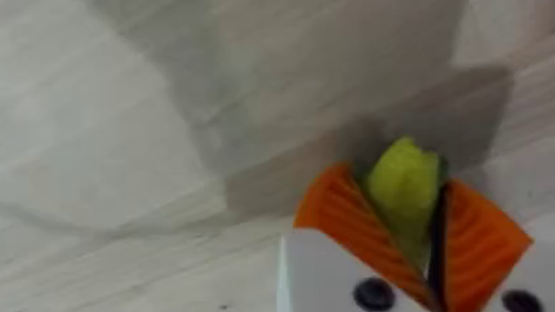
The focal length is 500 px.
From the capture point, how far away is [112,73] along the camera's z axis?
0.497 ft

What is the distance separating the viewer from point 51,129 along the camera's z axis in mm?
161

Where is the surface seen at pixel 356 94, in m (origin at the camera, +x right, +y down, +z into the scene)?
(0.025, -0.019, 0.162)

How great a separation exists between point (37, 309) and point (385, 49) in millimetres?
182

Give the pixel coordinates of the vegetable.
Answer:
(405,184)

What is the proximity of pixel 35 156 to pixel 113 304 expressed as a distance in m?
0.08

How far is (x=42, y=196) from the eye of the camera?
178 millimetres

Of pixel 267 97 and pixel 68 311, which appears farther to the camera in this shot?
pixel 68 311

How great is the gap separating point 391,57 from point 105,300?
0.514 ft

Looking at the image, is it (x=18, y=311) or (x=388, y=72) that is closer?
(x=388, y=72)

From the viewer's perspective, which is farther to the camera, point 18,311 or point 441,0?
point 18,311

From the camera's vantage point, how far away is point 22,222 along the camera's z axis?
0.18 meters

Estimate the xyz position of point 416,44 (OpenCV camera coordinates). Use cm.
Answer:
(4.1, -3.3, 15.3)

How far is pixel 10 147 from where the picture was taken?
16.4 cm

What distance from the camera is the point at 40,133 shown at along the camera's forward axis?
6.39 inches

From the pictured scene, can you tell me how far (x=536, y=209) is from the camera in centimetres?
19.9

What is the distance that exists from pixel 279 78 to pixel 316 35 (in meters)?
0.02

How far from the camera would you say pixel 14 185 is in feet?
0.57
